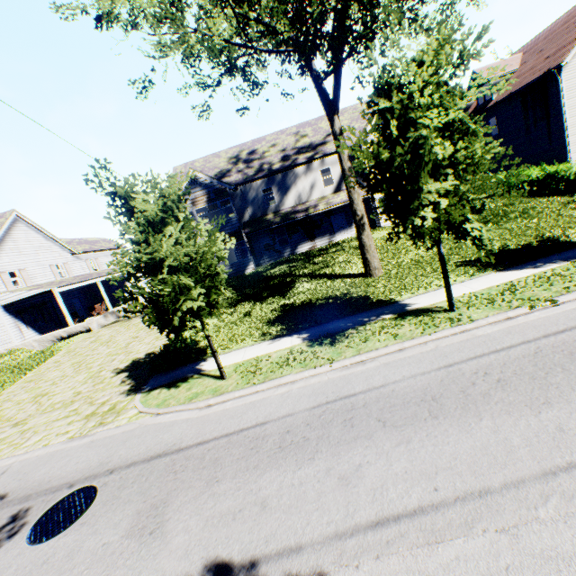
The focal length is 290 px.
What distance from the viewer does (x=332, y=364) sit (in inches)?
298

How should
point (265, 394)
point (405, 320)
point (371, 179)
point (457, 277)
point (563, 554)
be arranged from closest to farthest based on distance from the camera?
1. point (563, 554)
2. point (371, 179)
3. point (265, 394)
4. point (405, 320)
5. point (457, 277)

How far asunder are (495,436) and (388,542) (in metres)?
2.22

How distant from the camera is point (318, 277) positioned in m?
15.9

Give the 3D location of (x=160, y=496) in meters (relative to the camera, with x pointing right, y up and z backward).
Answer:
(-2.27, -3.72, -5.14)

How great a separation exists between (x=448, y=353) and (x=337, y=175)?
2009 cm

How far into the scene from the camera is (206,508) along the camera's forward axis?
4.60m

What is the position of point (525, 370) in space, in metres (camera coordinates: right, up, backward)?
(4.39, -1.52, -5.33)

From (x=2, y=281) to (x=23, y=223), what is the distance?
6610 millimetres

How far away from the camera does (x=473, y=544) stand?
309cm

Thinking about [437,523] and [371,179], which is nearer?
[437,523]

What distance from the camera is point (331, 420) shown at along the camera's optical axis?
5656 millimetres

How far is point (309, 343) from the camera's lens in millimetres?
9359

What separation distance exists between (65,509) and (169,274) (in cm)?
509

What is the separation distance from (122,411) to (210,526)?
609 cm

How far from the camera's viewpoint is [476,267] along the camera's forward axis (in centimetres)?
1121

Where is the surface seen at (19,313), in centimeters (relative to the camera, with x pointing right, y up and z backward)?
(-2210, -211, -2369)

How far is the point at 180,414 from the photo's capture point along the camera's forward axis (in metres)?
7.70

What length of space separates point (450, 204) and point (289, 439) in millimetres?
6644

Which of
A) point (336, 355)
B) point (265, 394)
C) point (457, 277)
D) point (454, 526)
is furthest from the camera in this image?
point (457, 277)

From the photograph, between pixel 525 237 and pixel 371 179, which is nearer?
pixel 371 179

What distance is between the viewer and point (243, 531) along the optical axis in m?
4.04
